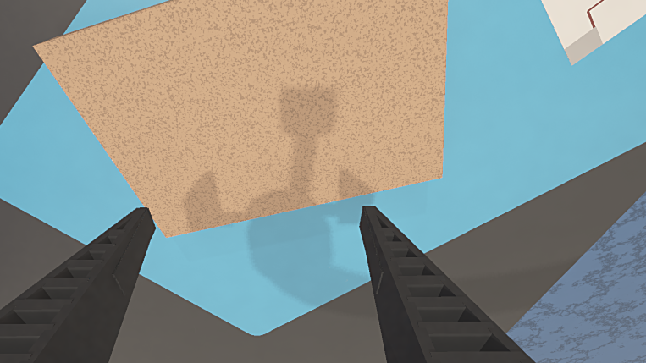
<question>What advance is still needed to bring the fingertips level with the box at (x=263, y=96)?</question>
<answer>3.8 in</answer>
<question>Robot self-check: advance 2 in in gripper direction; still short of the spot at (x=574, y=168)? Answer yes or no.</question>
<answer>yes</answer>
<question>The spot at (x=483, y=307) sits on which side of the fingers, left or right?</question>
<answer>right</answer>
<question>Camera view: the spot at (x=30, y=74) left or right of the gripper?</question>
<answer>left</answer>
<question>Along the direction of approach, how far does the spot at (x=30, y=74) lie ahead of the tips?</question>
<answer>4.6 in</answer>
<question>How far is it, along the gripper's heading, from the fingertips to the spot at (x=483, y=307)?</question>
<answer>4.9 in</answer>
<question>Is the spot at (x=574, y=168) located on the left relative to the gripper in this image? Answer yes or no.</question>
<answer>no</answer>
